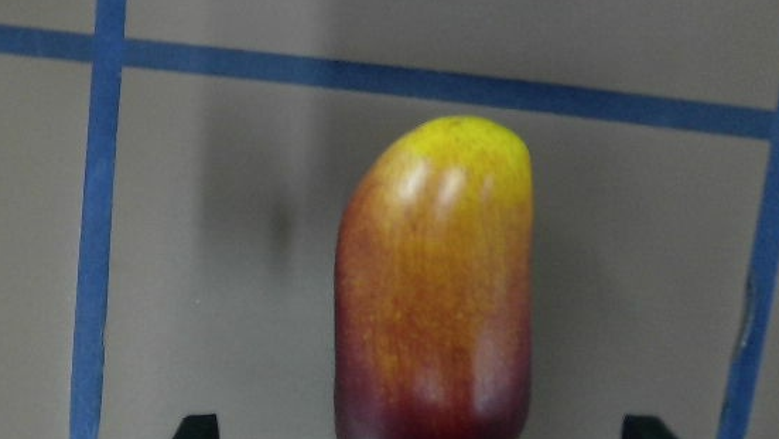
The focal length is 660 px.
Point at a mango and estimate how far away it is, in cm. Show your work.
Pixel: (436, 313)
Edges: (336, 306), (529, 311)
Apparent size = √((529 - 336)² + (311 - 306)²) = 193 px
Real size ≈ 5.5 cm
Depth = focal length × real size / apparent size = 660 × 5.5 / 193 = 18.8 cm
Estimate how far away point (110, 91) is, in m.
0.222
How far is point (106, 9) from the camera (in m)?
0.218
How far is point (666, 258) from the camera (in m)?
0.232
